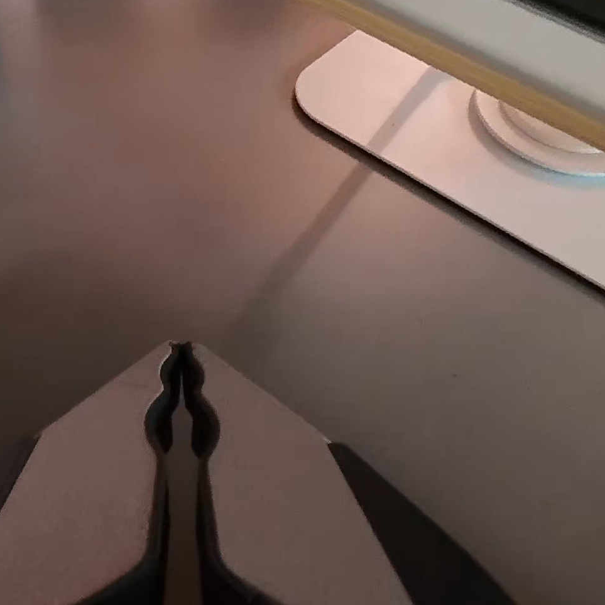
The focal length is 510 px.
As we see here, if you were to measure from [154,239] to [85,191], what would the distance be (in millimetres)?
42

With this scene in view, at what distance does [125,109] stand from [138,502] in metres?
0.234

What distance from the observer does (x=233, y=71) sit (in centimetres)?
29.1

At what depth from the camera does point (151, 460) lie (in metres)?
0.085

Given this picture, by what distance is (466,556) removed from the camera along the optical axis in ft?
0.249

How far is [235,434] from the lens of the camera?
9.4cm

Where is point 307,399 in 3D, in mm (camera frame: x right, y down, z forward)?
(1, 36, 188)

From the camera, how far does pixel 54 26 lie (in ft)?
0.943

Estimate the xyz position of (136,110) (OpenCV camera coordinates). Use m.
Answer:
(-0.085, -0.094, 0.260)

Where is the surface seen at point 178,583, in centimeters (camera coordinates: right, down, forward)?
(-3.7, 8.6, 13.9)

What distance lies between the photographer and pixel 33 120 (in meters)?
0.243

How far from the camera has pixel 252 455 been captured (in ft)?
0.293

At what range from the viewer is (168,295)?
0.201 meters

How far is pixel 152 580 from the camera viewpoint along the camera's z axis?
0.206ft
